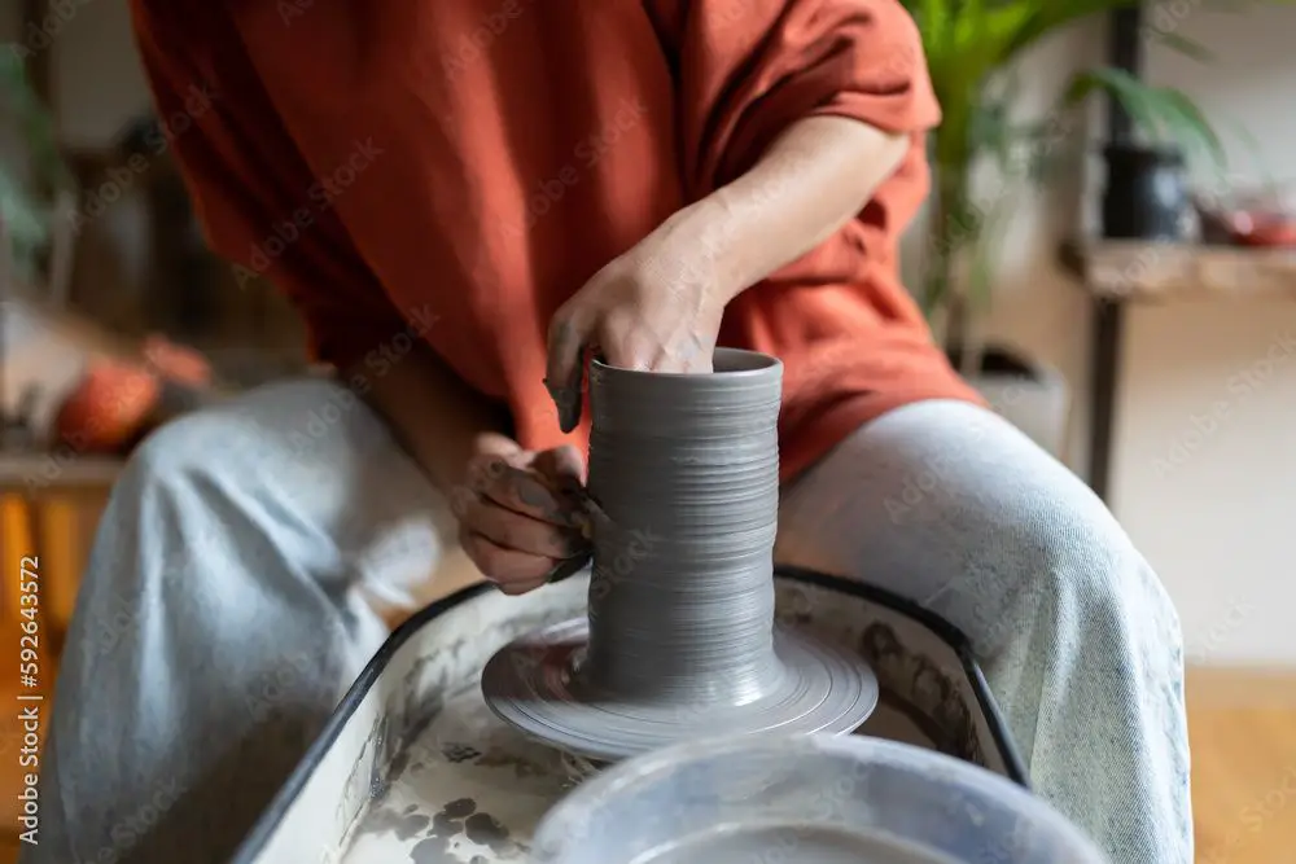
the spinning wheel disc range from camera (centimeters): 96
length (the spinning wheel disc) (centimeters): 23
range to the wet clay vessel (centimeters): 98
